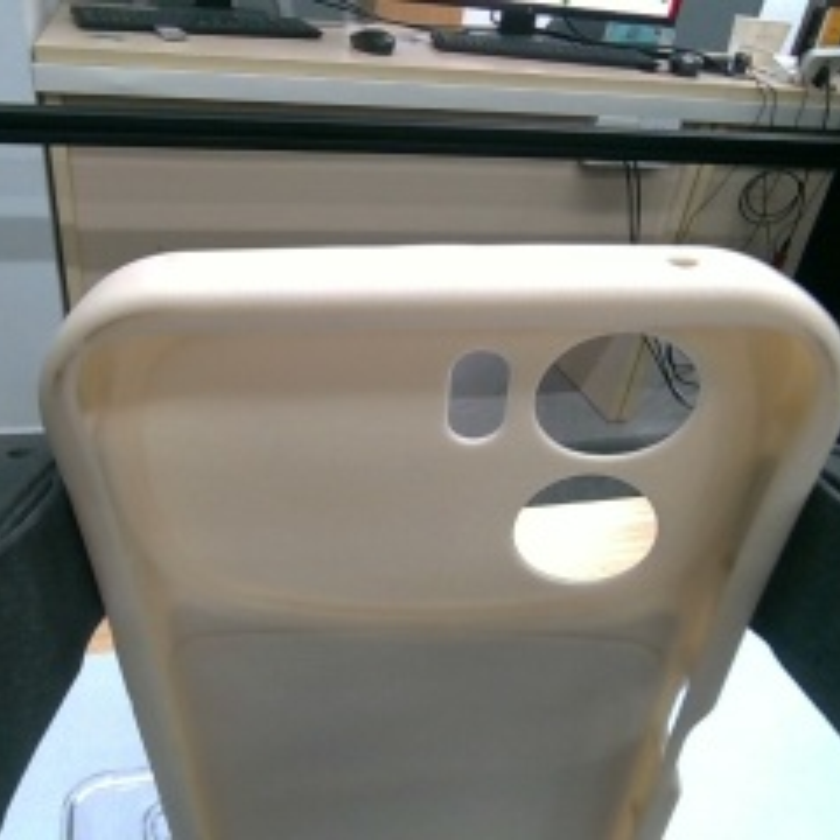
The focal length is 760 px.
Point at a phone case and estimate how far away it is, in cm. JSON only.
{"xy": [397, 687], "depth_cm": 9.5}
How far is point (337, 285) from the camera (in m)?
0.07
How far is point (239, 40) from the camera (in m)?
1.32
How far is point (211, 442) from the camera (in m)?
0.08
